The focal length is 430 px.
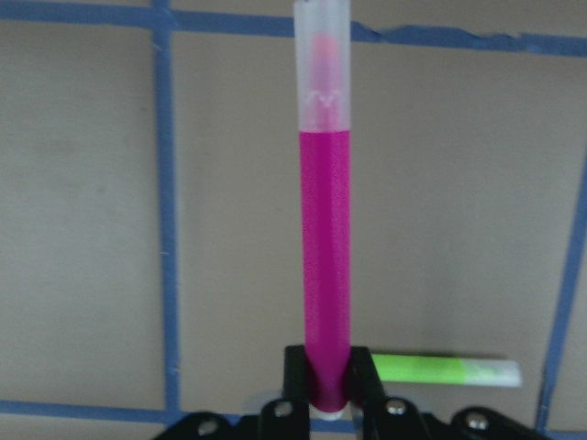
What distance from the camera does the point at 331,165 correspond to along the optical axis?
123mm

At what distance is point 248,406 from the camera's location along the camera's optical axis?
0.274 m

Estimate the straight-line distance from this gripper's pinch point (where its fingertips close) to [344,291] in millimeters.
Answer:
44

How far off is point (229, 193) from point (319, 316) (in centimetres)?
12.6

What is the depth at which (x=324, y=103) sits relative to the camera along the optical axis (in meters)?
0.120

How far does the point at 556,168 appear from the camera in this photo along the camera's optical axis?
9.39 inches

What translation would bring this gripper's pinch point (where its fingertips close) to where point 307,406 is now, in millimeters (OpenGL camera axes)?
(-8, 7, 45)

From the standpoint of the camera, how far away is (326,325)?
13.5cm

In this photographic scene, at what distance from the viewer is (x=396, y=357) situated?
260 mm

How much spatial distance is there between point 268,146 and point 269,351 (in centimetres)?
12.7

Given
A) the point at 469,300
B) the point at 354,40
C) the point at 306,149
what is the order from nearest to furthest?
the point at 306,149 → the point at 354,40 → the point at 469,300

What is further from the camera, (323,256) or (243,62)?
(243,62)

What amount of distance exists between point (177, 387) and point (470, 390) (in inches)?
7.39

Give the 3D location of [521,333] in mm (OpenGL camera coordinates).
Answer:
(140, -70, -263)

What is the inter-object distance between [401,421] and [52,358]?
24.6cm

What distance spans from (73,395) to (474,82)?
309mm

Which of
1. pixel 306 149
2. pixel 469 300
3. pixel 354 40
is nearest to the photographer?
pixel 306 149

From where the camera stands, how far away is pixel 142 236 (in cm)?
25.0

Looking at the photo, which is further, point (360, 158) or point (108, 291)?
point (108, 291)

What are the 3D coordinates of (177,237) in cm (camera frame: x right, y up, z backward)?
(-6.9, -1.0, -25.0)

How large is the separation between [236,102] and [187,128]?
0.101 ft

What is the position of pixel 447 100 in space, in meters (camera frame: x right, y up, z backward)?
(0.082, 0.065, -0.230)

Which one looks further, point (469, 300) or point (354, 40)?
point (469, 300)

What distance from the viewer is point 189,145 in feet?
0.777

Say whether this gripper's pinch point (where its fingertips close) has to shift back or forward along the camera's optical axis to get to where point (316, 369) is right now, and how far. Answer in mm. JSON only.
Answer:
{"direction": "back", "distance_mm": 19}

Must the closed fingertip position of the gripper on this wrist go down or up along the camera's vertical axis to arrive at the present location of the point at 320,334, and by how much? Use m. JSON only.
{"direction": "up", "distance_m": 0.021}

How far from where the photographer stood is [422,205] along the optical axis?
24.4 cm
